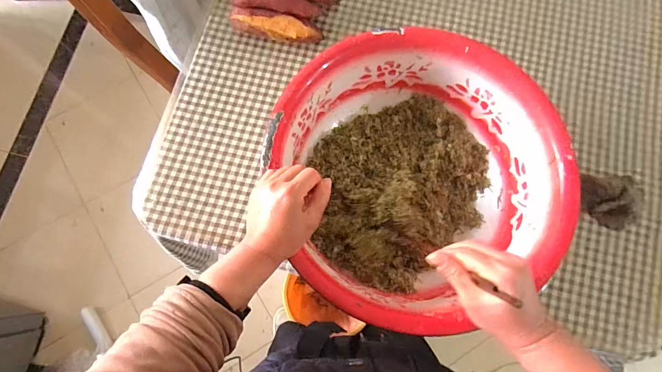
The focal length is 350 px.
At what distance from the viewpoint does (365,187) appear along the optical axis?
511 millimetres

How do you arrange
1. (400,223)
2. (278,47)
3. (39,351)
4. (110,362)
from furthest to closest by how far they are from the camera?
(39,351)
(278,47)
(400,223)
(110,362)

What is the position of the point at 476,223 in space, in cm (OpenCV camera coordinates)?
(22.0, 5.8, 54.5)

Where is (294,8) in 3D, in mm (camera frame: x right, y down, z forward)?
(-61, -292, 583)

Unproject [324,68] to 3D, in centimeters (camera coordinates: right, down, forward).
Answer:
(-1.0, -15.8, 47.5)

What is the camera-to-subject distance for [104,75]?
1.68 metres

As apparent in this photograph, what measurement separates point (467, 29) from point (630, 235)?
43.4 centimetres

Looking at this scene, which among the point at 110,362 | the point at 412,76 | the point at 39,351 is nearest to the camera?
the point at 110,362

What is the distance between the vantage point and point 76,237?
129.8 cm

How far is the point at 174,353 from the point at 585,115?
712 mm

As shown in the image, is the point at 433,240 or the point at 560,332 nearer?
the point at 560,332

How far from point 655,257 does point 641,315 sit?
98mm

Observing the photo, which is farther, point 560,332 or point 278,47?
point 278,47

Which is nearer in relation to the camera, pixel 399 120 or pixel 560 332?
pixel 560 332

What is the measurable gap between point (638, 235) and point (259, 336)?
1102 millimetres

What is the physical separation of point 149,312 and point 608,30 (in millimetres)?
855

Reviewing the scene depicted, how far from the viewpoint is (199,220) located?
0.54 metres

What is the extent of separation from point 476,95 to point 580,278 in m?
0.33

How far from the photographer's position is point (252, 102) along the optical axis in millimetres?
593

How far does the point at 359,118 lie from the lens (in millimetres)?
572

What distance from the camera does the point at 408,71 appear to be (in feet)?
1.78

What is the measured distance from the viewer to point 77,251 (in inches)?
50.07

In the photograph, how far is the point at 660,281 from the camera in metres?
0.57
